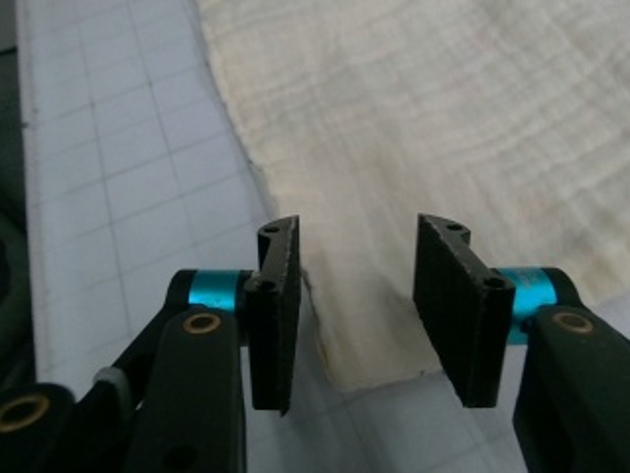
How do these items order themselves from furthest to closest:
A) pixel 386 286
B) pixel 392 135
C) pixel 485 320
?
pixel 392 135, pixel 386 286, pixel 485 320

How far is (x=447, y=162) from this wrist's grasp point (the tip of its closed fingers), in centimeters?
4.8

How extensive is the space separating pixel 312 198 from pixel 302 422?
64 mm

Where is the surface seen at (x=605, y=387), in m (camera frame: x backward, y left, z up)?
(-0.053, -0.036, -0.019)

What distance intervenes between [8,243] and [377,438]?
242mm

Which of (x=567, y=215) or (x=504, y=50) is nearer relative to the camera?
(x=567, y=215)

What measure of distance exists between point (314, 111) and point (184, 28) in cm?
7.8

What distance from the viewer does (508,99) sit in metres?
0.141

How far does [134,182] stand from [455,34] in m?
0.128

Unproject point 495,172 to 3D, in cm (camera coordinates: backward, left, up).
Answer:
(-12.8, -5.4, 1.9)

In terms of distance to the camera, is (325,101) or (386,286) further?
(325,101)

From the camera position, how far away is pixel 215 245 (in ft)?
0.418

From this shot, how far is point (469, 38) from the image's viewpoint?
15.8cm

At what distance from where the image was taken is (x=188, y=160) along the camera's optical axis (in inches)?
5.70

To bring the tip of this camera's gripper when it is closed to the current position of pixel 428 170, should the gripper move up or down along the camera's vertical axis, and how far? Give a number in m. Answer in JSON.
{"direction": "up", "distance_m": 0.027}

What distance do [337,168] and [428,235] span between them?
53 millimetres

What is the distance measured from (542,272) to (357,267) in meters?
0.050

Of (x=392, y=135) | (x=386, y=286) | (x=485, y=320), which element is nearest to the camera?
(x=485, y=320)

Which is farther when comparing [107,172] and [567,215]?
[107,172]

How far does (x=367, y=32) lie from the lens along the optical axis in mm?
166

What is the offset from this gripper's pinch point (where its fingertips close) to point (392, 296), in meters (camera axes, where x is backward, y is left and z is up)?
(-0.001, -0.012, -0.009)

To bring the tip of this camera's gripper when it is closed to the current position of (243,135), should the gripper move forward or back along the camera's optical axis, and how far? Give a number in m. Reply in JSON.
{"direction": "forward", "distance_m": 0.035}

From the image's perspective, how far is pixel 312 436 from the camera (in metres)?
0.099

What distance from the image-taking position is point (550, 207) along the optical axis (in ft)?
0.396

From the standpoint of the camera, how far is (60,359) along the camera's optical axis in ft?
0.379

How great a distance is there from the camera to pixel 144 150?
5.88 inches

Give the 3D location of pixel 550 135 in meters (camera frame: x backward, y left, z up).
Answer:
(-0.133, -0.073, 0.032)
